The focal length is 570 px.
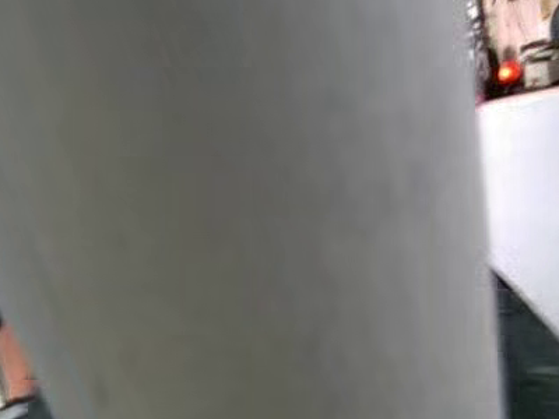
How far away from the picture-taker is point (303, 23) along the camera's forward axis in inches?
1.86

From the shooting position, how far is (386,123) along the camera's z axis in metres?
0.052

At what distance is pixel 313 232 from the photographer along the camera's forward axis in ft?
0.165

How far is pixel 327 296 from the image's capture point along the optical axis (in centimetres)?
5.2

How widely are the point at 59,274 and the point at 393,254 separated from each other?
32 mm

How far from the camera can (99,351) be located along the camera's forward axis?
0.055m

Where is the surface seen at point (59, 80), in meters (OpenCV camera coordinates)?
(-0.018, -0.011, 0.047)

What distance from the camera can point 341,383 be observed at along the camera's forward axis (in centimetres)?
5.6

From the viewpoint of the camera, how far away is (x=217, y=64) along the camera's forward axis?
0.046 meters

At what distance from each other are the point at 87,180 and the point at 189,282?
0.013 m

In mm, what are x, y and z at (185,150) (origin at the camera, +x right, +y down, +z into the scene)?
(-8, -5, 47)

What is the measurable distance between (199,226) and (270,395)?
0.75 inches

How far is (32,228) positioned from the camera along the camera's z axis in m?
0.052

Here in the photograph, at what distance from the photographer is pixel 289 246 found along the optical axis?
50 mm

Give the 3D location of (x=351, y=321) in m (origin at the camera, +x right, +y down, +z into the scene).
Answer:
(0.007, 0.011, 0.054)
